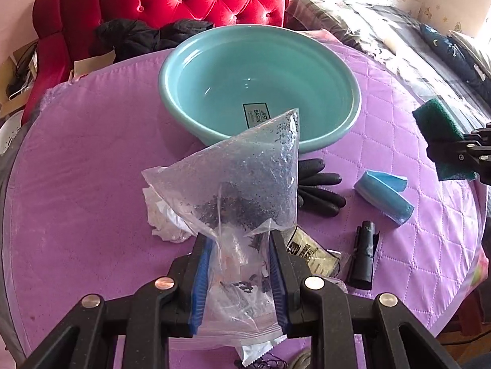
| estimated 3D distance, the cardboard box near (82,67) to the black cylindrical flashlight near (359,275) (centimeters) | 117.7 |
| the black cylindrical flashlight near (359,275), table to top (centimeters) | 4.0 |
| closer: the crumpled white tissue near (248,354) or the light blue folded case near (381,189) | crumpled white tissue |
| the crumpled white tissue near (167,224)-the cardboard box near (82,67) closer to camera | crumpled white tissue |
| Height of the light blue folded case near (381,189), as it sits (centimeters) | 5.7 |
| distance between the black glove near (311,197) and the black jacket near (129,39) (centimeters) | 89.8 |
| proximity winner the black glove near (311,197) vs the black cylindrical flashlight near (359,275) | black cylindrical flashlight |
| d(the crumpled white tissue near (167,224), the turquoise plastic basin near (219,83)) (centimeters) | 25.6 |
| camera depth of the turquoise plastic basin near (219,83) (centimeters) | 39.5 |
